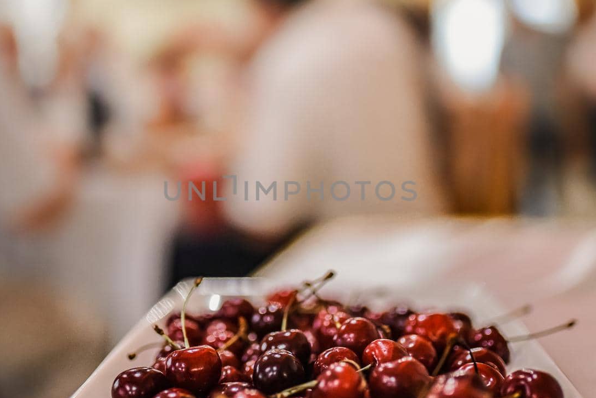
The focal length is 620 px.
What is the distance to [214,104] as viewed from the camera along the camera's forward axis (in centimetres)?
539

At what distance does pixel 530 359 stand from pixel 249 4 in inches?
51.8

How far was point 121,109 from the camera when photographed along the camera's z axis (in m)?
4.60

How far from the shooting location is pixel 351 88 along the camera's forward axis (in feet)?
4.34

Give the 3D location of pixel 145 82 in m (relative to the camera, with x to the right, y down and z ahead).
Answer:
(-1.34, -1.02, 5.43)

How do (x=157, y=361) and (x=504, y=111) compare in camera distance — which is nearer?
(x=157, y=361)

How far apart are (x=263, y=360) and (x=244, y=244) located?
1.03 meters

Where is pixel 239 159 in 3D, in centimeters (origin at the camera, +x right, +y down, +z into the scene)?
(-17, -11, 176)

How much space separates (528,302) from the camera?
77 centimetres

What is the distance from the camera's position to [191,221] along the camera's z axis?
4.83 feet

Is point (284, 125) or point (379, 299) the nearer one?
point (379, 299)

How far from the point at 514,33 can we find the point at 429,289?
4892 mm

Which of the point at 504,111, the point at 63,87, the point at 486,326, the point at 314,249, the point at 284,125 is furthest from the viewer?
the point at 63,87

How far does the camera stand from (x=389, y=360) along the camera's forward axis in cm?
35

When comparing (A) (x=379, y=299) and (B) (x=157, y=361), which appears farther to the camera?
(A) (x=379, y=299)

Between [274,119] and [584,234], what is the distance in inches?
25.2

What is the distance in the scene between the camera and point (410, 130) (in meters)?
1.36

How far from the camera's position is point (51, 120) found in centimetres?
395

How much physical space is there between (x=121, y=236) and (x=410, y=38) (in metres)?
0.92

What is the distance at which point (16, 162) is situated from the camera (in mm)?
1292

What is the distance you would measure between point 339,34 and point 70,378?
102cm

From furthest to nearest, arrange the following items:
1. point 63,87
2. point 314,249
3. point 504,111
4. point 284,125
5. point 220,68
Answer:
point 220,68 → point 63,87 → point 504,111 → point 284,125 → point 314,249

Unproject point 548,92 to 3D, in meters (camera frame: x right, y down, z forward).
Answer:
(1.92, -0.82, 4.78)
